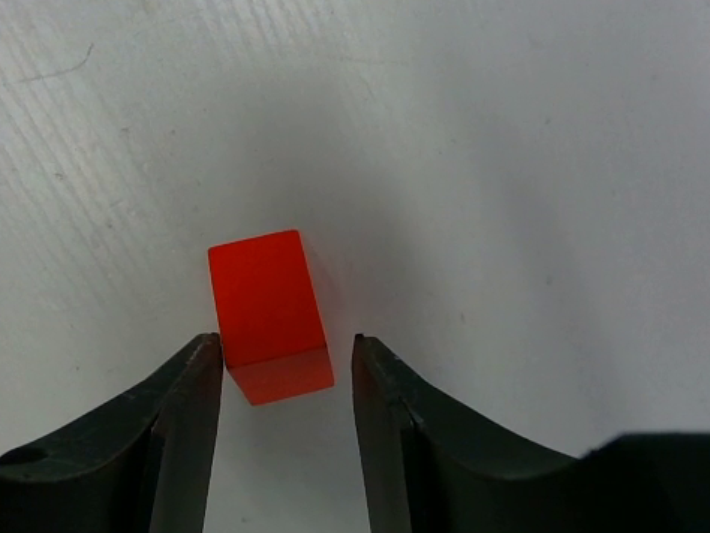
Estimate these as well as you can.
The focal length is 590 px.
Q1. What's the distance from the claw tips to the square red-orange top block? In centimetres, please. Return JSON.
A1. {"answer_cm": 1.4}

